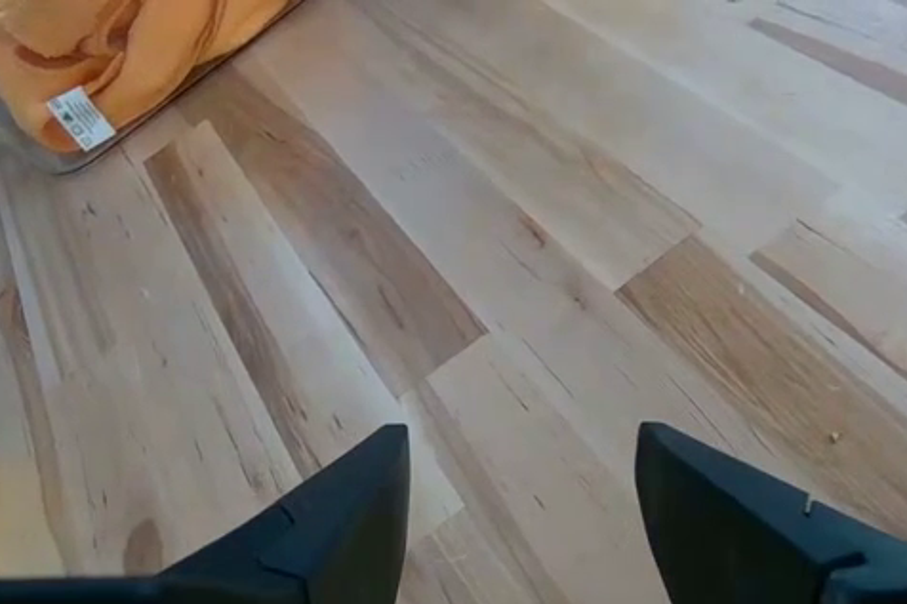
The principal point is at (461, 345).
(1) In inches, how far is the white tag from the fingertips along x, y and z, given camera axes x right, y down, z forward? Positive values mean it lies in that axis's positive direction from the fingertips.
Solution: (-9.2, -5.8, 9.2)
